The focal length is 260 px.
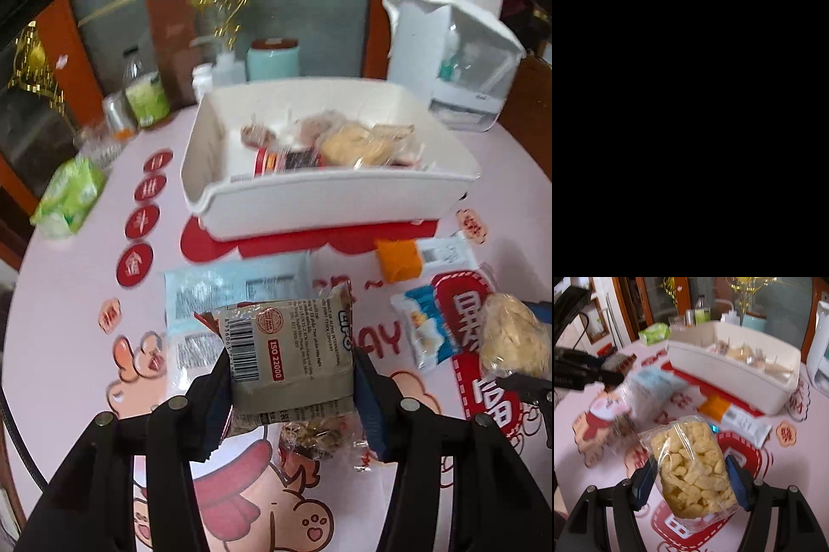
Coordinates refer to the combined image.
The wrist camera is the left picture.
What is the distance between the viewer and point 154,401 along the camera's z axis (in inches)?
8.18

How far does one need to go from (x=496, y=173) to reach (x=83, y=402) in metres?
0.720

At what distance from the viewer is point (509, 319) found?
114mm

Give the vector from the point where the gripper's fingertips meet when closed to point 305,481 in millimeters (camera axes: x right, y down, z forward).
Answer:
(16, 131, 39)

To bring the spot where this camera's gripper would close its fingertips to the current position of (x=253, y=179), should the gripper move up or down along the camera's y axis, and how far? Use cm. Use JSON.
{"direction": "up", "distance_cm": 12.0}

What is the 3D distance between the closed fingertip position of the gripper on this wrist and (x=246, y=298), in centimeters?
10.0

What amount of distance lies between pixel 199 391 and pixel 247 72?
20.30 inches

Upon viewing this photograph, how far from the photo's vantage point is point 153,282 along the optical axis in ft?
0.877

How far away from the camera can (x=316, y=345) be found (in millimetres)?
100

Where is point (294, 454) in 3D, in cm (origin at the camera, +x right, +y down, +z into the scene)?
(1.4, 14.9, 18.0)

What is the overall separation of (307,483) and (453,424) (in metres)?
0.167

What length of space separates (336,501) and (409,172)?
0.979 ft

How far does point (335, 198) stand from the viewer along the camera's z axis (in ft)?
0.763

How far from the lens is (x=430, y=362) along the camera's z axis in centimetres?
19.3

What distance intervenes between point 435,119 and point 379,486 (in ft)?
1.388

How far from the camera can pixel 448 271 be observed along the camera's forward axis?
0.789 feet

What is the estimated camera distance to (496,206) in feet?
0.951

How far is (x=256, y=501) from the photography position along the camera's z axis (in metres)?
0.161

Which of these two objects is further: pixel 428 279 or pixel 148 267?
pixel 148 267

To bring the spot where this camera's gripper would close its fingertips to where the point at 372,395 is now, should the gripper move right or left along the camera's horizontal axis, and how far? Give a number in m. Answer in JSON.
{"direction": "right", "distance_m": 0.025}

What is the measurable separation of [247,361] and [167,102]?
538 mm

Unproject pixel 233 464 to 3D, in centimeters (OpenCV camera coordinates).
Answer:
(-3.9, 16.0, 17.9)

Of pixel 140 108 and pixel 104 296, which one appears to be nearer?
pixel 104 296

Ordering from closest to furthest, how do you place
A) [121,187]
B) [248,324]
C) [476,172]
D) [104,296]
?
1. [248,324]
2. [476,172]
3. [104,296]
4. [121,187]

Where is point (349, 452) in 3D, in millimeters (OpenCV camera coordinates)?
(60, 148, 177)

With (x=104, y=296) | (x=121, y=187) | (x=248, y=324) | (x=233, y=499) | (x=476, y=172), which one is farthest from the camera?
(x=121, y=187)

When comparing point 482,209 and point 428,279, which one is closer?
point 428,279
